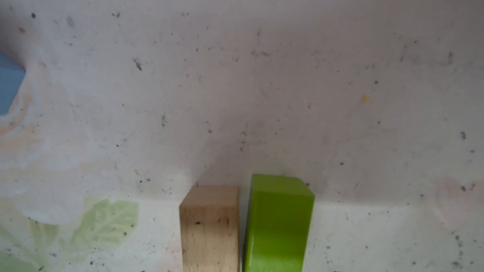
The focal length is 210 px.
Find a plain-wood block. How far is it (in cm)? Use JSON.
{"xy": [208, 209], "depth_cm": 10.1}
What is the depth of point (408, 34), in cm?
10.9
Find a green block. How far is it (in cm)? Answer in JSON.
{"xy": [282, 199], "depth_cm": 9.9}
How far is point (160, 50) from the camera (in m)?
0.113
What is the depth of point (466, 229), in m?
0.132
